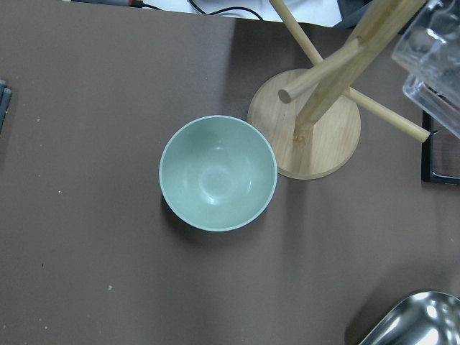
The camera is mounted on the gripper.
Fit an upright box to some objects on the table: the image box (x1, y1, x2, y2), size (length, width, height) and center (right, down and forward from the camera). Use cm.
light green bowl: [160, 115, 277, 231], [13.1, 13.0, 5.3], [-1.4, 0.4, 40.7] cm

